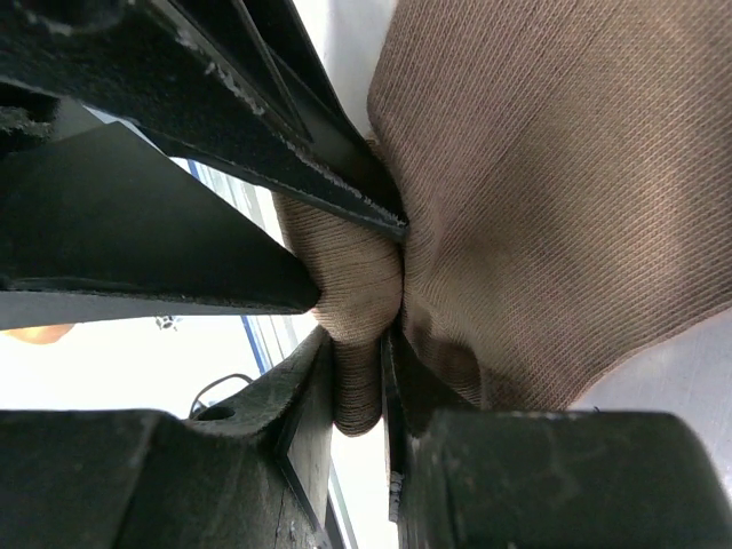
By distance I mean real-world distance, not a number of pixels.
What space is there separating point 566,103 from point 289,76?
0.056m

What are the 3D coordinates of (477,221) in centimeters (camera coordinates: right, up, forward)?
(2.3, 1.1, 10.1)

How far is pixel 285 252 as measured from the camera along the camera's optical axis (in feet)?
0.400

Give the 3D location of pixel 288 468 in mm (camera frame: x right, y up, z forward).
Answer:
(-12, -27, 62)

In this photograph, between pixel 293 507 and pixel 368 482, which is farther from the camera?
pixel 368 482

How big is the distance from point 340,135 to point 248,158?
3.4 centimetres

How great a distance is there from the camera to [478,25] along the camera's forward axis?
80 millimetres

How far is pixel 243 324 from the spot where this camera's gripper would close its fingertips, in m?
0.207

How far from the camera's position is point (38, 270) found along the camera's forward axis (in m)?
0.074

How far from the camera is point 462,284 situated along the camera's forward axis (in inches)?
4.41

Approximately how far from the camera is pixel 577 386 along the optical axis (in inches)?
3.81

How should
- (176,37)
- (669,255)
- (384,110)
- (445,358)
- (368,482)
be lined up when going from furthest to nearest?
(368,482)
(445,358)
(384,110)
(669,255)
(176,37)

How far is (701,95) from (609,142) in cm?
1.4

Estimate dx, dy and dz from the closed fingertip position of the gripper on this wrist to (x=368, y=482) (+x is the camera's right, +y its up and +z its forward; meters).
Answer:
(0.002, -0.102, 0.109)

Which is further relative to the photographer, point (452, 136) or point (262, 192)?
point (262, 192)

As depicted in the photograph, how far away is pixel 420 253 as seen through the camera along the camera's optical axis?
113 mm

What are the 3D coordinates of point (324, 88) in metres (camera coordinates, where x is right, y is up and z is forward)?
(-0.011, 0.041, 0.100)

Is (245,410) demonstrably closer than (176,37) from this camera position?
No

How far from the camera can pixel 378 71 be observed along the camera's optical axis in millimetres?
96

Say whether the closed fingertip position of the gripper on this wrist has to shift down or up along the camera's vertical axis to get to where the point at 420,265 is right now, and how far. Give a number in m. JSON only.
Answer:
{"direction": "up", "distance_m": 0.020}

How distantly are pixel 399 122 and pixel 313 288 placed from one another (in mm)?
49

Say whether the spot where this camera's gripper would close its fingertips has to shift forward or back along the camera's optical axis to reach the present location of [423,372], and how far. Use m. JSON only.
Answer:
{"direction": "back", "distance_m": 0.051}

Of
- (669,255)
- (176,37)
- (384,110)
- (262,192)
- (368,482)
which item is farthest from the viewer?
(368,482)

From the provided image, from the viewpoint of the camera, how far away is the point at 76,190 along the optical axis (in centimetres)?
8.8

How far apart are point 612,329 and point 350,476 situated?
0.784 ft

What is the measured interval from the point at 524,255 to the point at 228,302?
0.215ft

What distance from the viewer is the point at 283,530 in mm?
70
